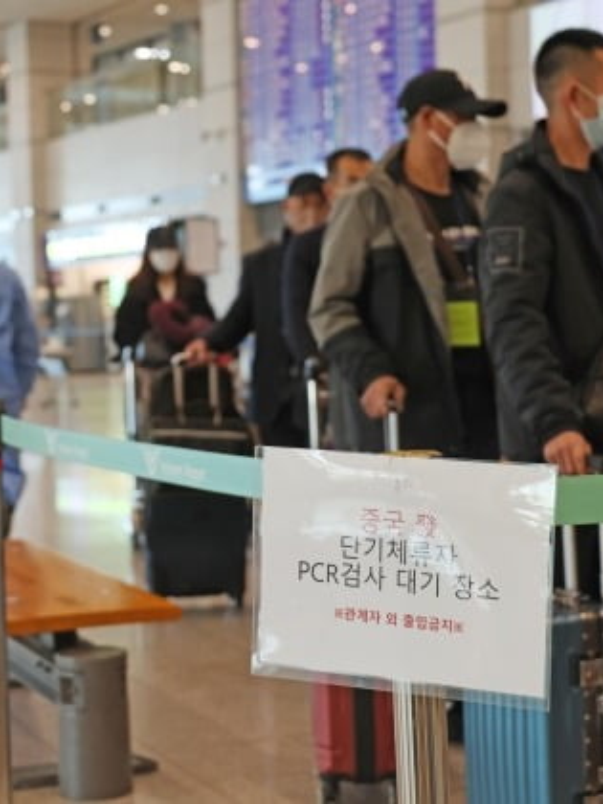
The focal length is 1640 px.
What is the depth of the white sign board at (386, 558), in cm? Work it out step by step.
Endpoints: (256, 576), (550, 574)
True span: about 34.2 cm
Span in the image = sqrt((550 - 256)^2 + (576 - 574)^2) = 294 px
Depth = focal length * true span / span in the image = 1640 * 34.2 / 294 = 190.8 cm
